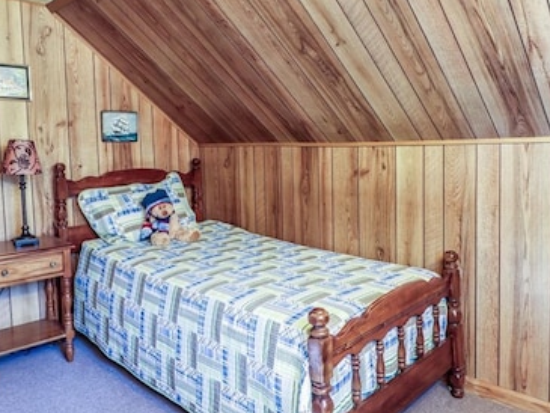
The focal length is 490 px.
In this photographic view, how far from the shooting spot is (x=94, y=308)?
2.96 meters

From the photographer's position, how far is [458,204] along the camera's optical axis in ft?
8.30

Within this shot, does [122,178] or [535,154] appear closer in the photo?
[535,154]

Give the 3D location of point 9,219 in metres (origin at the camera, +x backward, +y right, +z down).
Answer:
(-3.15, -1.68, 0.08)

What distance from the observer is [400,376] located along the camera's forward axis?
2.10 m

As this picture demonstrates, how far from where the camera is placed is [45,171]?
10.7 feet

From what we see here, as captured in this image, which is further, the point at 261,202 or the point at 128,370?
the point at 261,202

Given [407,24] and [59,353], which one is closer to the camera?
[407,24]

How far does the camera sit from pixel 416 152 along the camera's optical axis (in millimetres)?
2665

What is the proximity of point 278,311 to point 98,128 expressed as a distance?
2.16 metres

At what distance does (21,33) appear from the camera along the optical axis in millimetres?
3087

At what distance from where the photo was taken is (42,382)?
2.74 m

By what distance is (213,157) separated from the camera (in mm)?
3930

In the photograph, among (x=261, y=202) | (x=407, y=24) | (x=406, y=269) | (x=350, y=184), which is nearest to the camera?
(x=407, y=24)

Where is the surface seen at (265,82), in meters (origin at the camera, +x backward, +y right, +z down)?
(-2.81, -0.05, -0.72)

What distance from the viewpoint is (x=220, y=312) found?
2128 mm

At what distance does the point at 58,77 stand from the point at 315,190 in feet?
6.11

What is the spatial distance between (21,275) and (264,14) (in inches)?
75.9

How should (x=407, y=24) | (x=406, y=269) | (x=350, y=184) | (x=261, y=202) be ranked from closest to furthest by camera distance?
(x=407, y=24) → (x=406, y=269) → (x=350, y=184) → (x=261, y=202)

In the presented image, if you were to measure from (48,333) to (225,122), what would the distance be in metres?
1.76

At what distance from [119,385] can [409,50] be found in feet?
7.33

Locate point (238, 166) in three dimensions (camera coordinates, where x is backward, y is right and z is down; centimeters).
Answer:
(-372, -27, -31)

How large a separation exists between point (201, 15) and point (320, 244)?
158 centimetres
